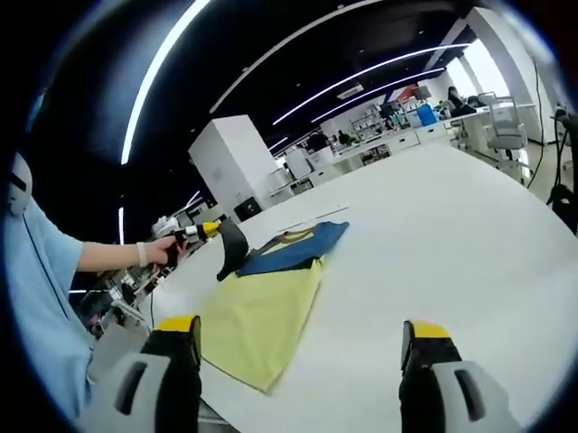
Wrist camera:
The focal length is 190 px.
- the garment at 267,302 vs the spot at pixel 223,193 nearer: the garment at 267,302
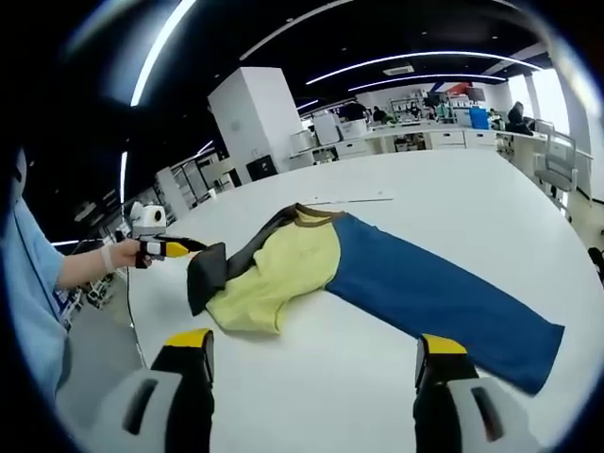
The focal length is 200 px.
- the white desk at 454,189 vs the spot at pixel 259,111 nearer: the white desk at 454,189
